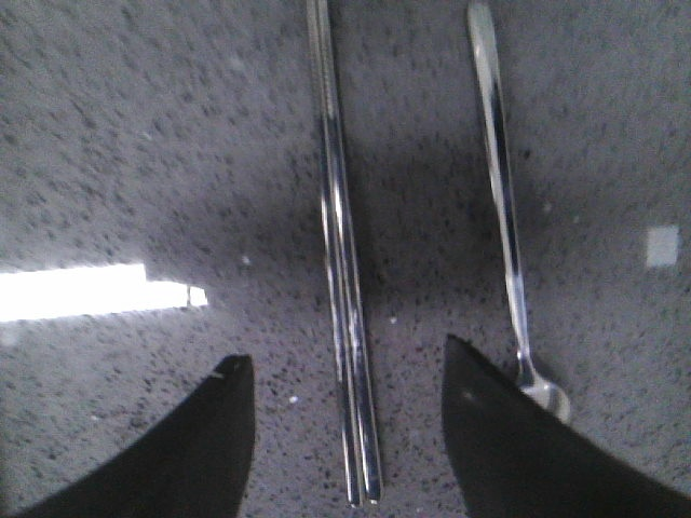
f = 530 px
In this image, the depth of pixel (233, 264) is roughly 0.184 m.
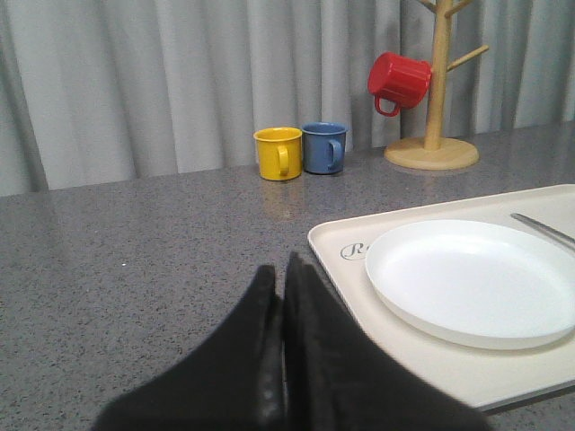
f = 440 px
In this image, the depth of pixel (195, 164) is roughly 0.751 m.
